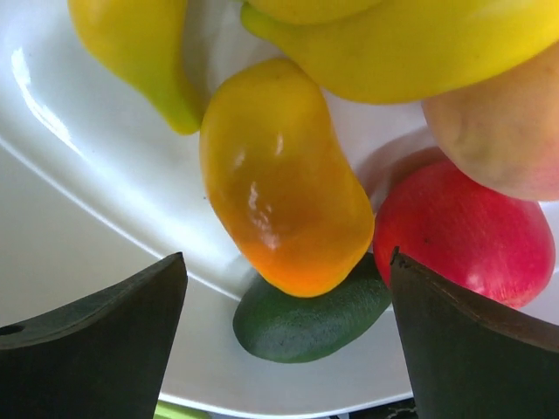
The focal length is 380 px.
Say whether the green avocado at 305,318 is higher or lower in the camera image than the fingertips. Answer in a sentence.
The green avocado at 305,318 is lower in the camera image.
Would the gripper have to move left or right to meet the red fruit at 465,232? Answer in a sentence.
For alignment with the red fruit at 465,232, the direction of travel is right.
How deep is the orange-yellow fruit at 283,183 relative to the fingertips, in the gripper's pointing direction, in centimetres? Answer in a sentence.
The forward distance from the fingertips along the gripper's axis to the orange-yellow fruit at 283,183 is 1.1 centimetres.
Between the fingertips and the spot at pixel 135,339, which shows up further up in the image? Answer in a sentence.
In the image, the fingertips appear further up.
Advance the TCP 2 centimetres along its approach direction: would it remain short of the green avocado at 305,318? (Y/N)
N
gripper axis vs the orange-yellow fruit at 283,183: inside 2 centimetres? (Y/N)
N
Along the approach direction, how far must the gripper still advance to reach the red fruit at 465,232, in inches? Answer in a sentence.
Depth-wise, along the approach, the red fruit at 465,232 lies in front of the fingers by 0.3 inches.
